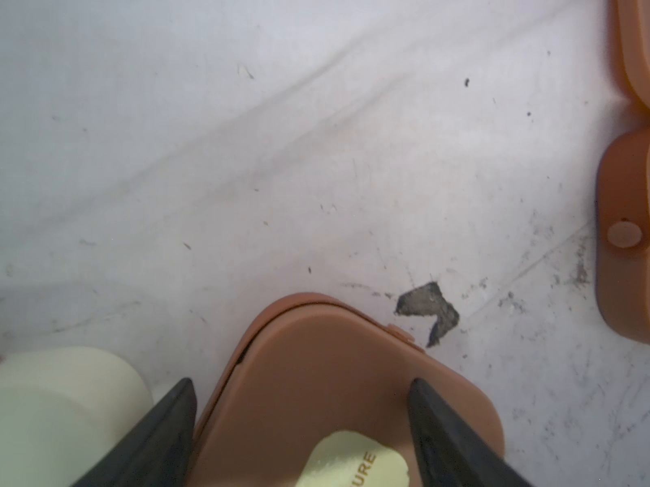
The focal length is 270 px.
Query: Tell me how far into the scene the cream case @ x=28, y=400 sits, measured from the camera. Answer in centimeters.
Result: Relative to the camera, the cream case @ x=28, y=400 sits at a depth of 6.9 centimetres.
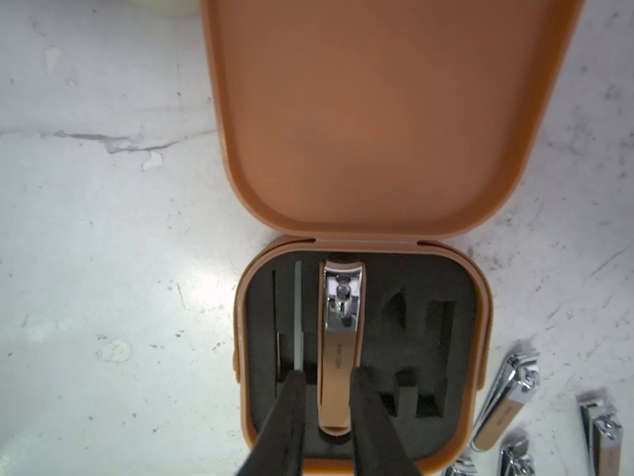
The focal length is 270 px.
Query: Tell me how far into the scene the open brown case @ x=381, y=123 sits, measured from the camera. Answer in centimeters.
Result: Relative to the camera, the open brown case @ x=381, y=123 sits at a depth of 9.5 centimetres.
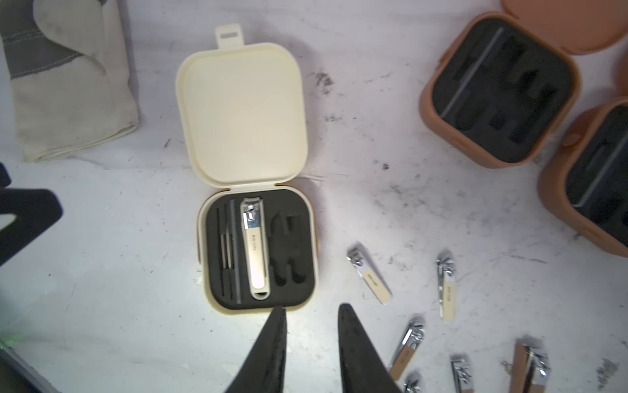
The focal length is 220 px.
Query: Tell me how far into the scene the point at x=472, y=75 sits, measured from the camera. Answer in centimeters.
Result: Relative to the camera, the point at x=472, y=75 sits at a depth of 19.5 centimetres.
